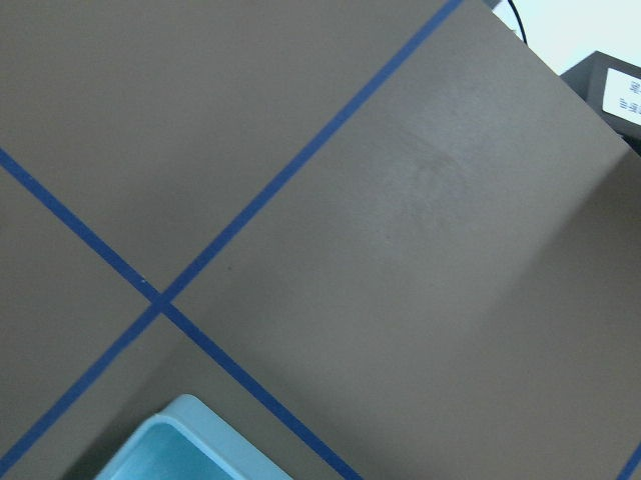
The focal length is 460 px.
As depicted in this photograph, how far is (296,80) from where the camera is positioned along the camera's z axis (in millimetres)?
399

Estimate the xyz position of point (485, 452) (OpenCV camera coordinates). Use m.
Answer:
(0.141, 0.184, 0.395)

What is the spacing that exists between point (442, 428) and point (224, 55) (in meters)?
0.367

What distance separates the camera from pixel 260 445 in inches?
14.61

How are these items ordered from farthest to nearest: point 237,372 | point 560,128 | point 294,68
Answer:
point 560,128 → point 294,68 → point 237,372

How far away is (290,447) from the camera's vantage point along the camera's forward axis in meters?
0.374

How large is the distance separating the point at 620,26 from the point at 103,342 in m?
0.666

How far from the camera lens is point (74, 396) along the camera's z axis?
35.4 centimetres

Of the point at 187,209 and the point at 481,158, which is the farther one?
the point at 481,158

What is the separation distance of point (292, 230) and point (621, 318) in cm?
31.2

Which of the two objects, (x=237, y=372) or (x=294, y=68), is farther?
(x=294, y=68)

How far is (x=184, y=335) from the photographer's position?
1.212 ft

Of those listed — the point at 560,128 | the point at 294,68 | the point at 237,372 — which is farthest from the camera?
the point at 560,128

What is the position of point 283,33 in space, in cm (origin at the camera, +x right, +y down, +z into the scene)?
(-3.2, -17.8, 40.1)

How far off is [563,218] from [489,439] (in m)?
0.208

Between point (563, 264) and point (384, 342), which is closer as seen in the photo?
point (384, 342)

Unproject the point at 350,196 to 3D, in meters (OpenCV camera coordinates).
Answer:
(0.025, -0.036, 0.398)

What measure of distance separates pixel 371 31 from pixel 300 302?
24.8cm

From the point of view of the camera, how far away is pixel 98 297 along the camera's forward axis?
1.188ft

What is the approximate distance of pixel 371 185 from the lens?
1.316 feet

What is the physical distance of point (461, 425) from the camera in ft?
1.294

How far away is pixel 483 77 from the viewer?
424mm

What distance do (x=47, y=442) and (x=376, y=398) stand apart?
0.257 metres
